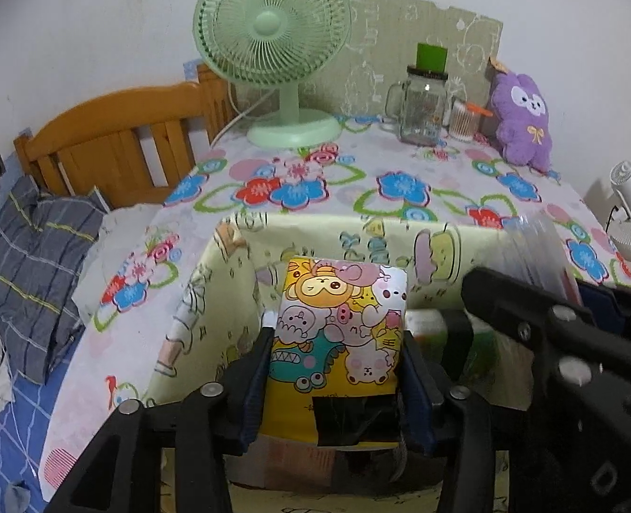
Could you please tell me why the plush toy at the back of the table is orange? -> The plush toy is actually purple, not orange.
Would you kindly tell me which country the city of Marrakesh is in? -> Morocco
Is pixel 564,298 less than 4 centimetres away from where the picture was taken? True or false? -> false
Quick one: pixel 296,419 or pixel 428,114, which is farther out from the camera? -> pixel 428,114
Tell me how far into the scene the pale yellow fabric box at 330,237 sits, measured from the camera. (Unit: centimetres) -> 16.5 centimetres
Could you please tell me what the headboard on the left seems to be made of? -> The headboard seems to be made of wood.
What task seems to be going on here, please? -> Moving a cartoon-covered pack at a storage bin
